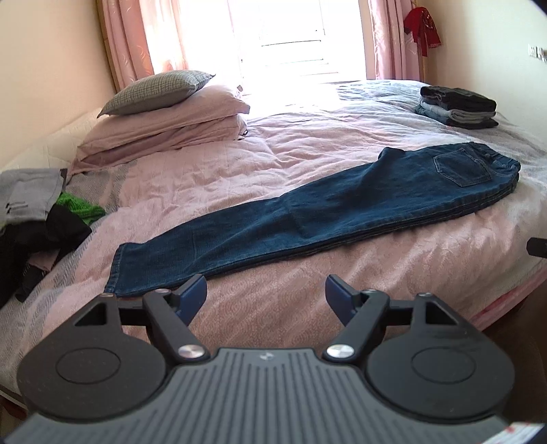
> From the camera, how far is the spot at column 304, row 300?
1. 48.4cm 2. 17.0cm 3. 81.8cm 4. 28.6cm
4.
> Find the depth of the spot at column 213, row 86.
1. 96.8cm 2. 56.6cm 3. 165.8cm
1.
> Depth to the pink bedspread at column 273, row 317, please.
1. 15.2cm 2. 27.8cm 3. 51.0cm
2.
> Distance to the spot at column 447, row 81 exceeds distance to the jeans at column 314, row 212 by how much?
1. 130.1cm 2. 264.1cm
1.
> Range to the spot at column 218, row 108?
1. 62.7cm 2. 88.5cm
2.
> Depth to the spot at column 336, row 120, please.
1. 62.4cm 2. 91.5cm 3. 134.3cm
2.
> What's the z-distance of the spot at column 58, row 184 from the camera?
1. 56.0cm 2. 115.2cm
1.
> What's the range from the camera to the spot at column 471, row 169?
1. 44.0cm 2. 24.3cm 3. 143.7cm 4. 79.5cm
1.
